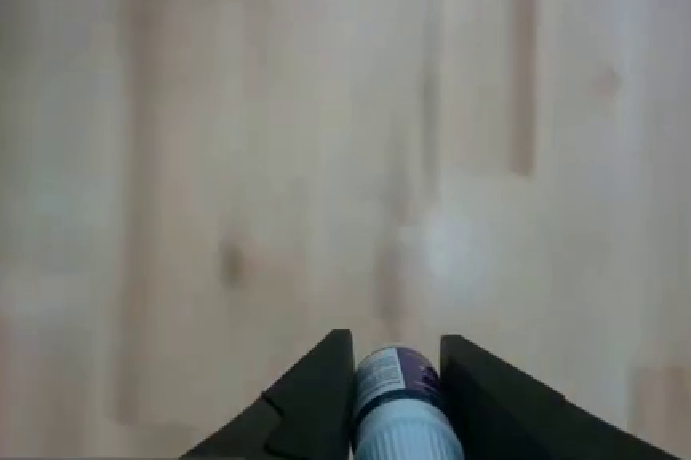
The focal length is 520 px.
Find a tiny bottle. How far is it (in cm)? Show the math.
Pixel: (402, 436)
Opposite edges: (354, 450), (461, 443)
Apparent size = sqrt((461 - 354)^2 + (450 - 443)^2) = 107 px
Actual size ≈ 1.7 cm
Depth = focal length * actual size / apparent size = 520 * 1.7 / 107 = 8.3 cm
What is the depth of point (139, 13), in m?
0.220
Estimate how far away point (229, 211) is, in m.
0.219
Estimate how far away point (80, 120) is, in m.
0.218
